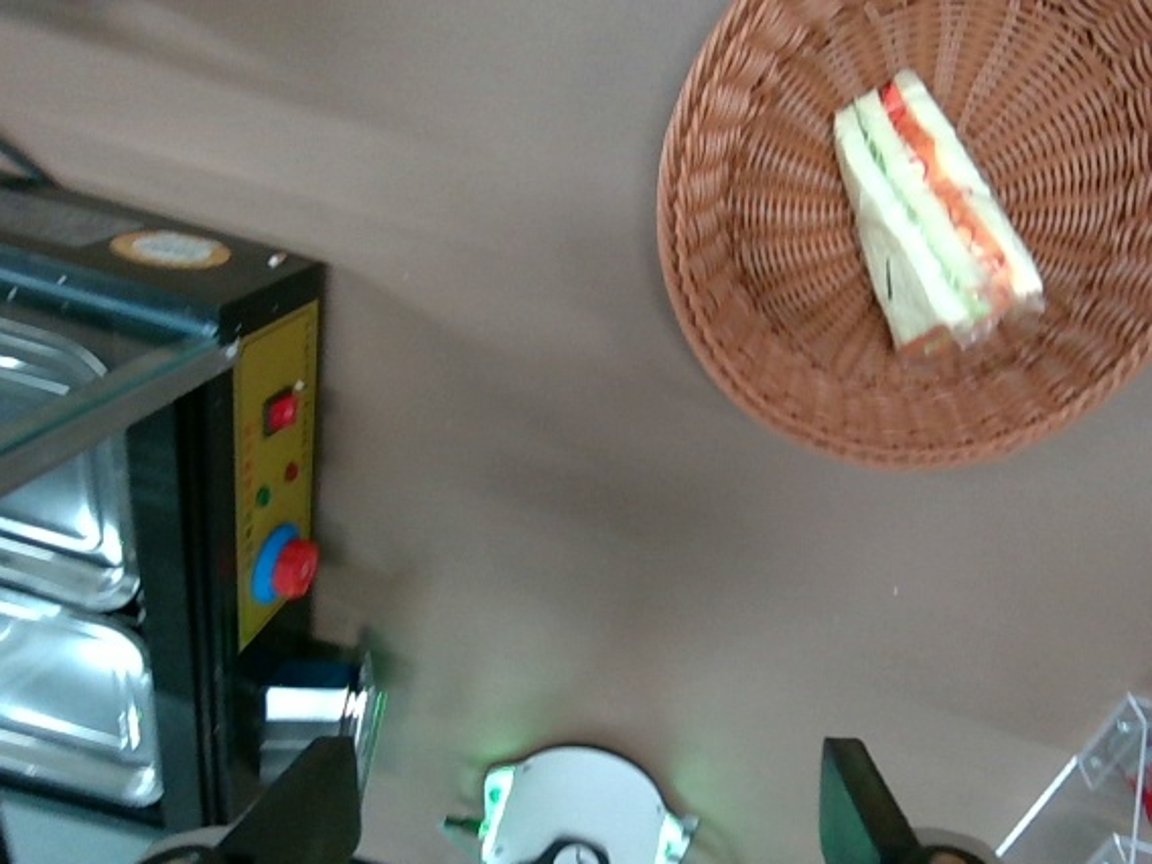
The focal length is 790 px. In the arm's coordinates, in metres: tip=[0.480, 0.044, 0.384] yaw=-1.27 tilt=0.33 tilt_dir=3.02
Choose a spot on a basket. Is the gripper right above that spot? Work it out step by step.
Basket: at (1102, 112)
Spot straight below the gripper: (706, 334)
Offset right in the picture ~ 0.207 m
Offset up in the picture ~ 0.113 m
Picture right, in the arm's axes = (cos(yaw), sin(yaw)) = (cos(-1.27), sin(-1.27)) = (0.296, -0.955)
Picture up, in the arm's axes = (-sin(yaw), cos(yaw)) = (0.955, 0.296)
Move = offset right * picture right + offset up * picture up = 0.207 * (0.296, -0.955) + 0.113 * (0.955, 0.296) = (0.169, -0.164) m
Goal = tip + move = (0.480, 0.044) + (0.169, -0.164) = (0.649, -0.120) m
Distance to move = sqrt(0.169**2 + (-0.164)**2) = 0.235 m
Lined up (within 0.02 m)? 0.235 >= 0.02, so no
